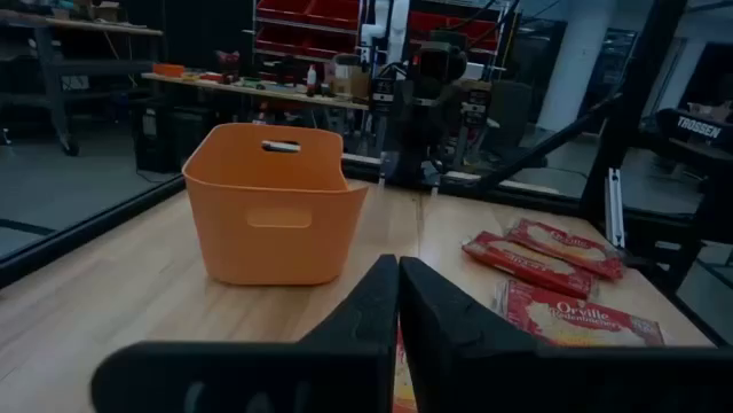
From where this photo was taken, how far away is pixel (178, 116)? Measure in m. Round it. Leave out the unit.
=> 3.03
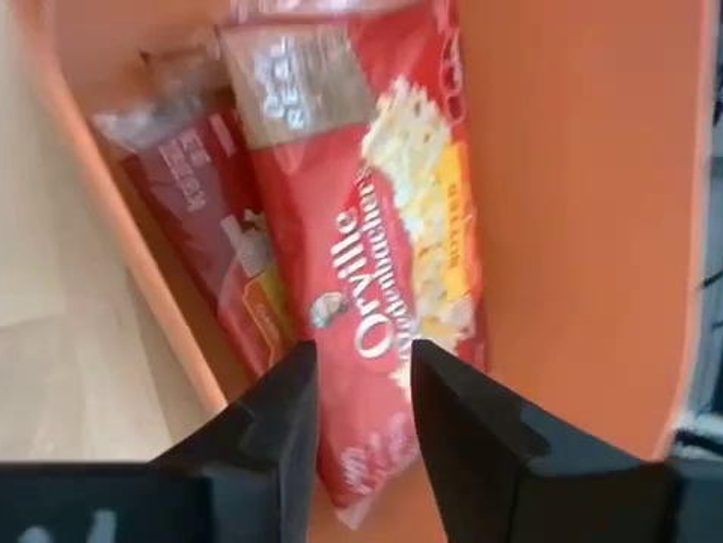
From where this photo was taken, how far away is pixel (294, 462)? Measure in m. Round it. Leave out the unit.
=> 0.07
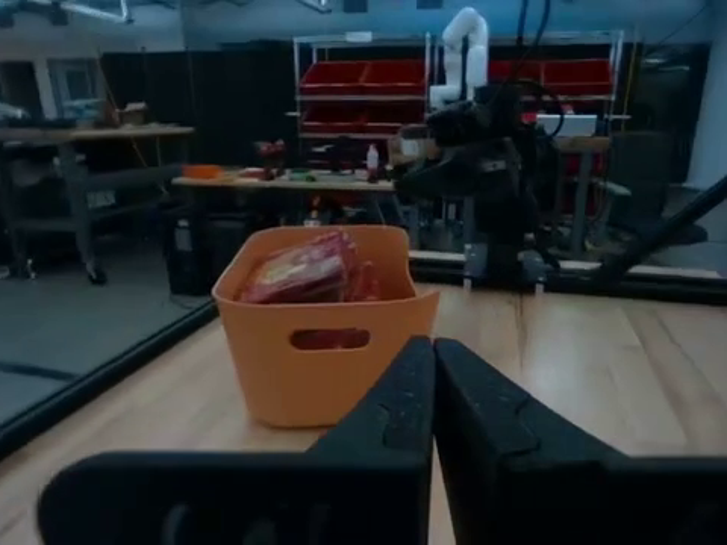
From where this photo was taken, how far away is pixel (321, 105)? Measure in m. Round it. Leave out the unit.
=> 4.10
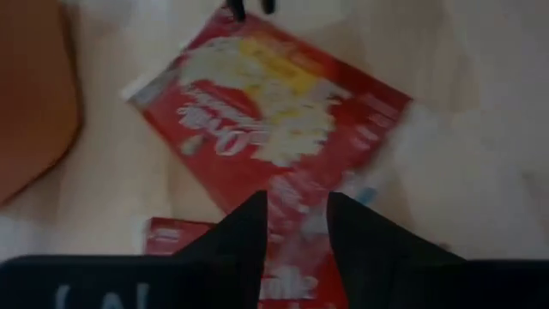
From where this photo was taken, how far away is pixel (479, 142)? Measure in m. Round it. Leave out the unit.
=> 0.14
